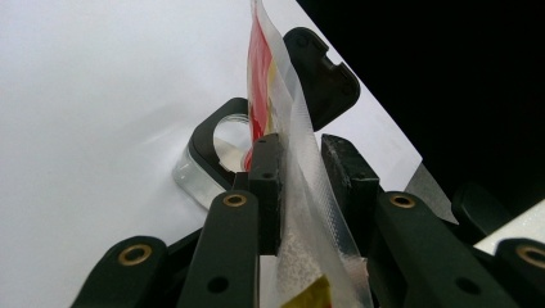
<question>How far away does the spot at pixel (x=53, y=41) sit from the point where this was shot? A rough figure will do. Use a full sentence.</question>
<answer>The depth of the spot at pixel (x=53, y=41) is 27 centimetres.</answer>
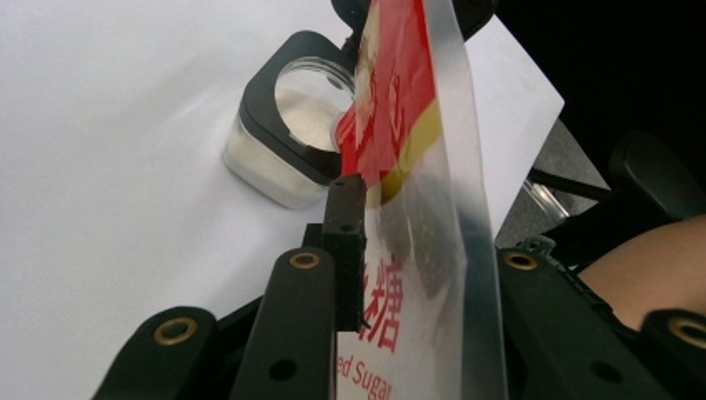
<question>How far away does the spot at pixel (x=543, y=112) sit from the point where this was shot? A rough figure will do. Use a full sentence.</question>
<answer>The depth of the spot at pixel (x=543, y=112) is 42 centimetres.</answer>
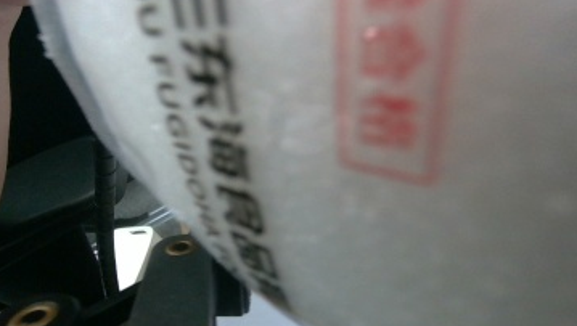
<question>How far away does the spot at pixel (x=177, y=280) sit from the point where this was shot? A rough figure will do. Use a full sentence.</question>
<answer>The depth of the spot at pixel (x=177, y=280) is 8 centimetres.</answer>
